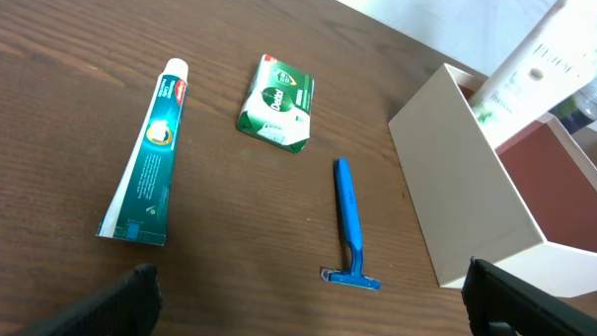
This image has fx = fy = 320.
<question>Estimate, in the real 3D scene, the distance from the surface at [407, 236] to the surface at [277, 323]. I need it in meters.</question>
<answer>0.145 m</answer>
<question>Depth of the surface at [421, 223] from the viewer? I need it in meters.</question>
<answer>0.294 m</answer>
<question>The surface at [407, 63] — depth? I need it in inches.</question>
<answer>20.2 in</answer>
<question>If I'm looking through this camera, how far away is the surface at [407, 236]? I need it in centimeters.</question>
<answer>28.1 cm</answer>
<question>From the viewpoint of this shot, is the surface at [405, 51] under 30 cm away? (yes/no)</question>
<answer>No</answer>
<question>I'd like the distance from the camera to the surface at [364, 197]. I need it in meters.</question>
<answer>0.286 m</answer>
